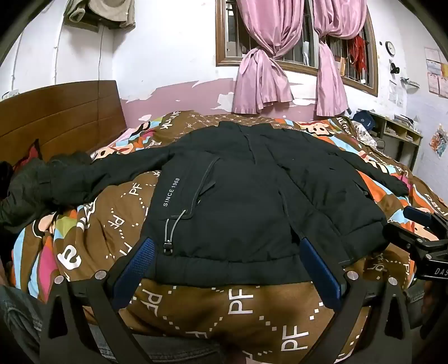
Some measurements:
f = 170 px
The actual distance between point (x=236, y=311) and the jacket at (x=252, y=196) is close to 15.4 centimeters.
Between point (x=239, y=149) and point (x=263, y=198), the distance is 29.1 centimeters.
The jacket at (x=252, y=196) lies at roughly 24.3 centimeters from the camera.
